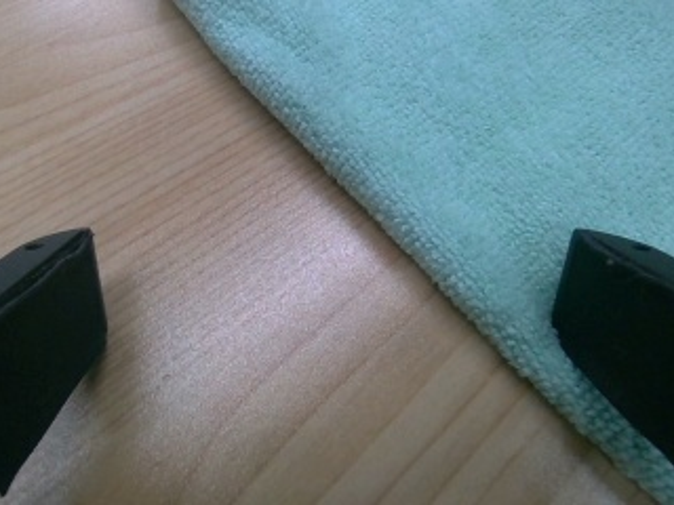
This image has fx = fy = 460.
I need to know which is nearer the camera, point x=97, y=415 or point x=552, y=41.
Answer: I'd say point x=97, y=415.
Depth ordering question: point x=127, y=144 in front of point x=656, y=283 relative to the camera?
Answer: Nope.
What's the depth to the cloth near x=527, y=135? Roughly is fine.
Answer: About 11 cm.
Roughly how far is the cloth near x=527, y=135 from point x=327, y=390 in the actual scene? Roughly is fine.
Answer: roughly 7 cm
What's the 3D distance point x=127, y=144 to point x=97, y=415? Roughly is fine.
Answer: About 6 cm, straight-line.
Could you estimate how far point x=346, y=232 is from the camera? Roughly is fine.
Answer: Looks like 11 cm.
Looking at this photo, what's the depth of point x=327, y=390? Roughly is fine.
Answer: 9 cm.
